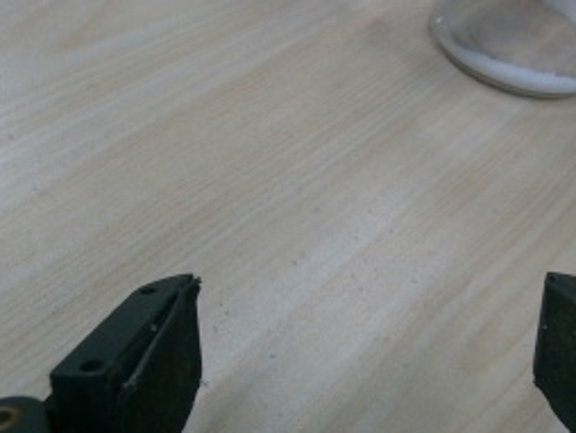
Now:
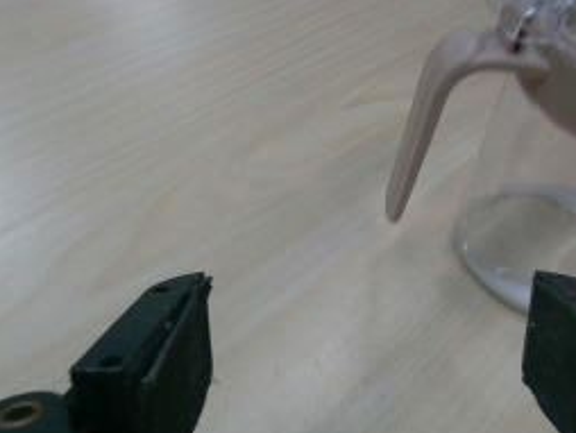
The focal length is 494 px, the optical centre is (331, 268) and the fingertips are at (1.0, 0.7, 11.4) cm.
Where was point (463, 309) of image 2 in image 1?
[432, 81]
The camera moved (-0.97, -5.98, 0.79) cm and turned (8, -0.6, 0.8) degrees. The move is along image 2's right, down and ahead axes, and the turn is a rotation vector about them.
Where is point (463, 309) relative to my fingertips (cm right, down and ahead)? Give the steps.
Match in image 1: (432, 81)
Lens distortion: small
Without the rotation = (432, 81) rotated by (-8, 0.6, -0.8) degrees = (431, 155)
Parallax in y = 155 − 309 = -154 px
Pixels from centre = 155 − 268 = -113 px
Depth = (focal length × move down − pixels from centre × move ahead) ÷ parallax = (494 × (-5.98) − (-113) × 0.79) ÷ (-154) = (-2954.12 − (-89.27)) ÷ (-154) = -2864.85 ÷ (-154) = 18.6 cm
Right of the camera = (x − centre x) × depth ÷ focal length = (463 − 331) × 18.6 ÷ 494 = 5.0 cm
Down from the camera = (y − centre y) × depth ÷ focal length = (309 − 268) × 18.6 ÷ 494 = 1.5 cm
Offset = (right, down, depth) − fingertips = (5.0, 1.5, 18.6) − (1.0, 0.7, 11.4) = (4.0, 0.8, 7.2) cm
Would closing now pinch that exact spot? no
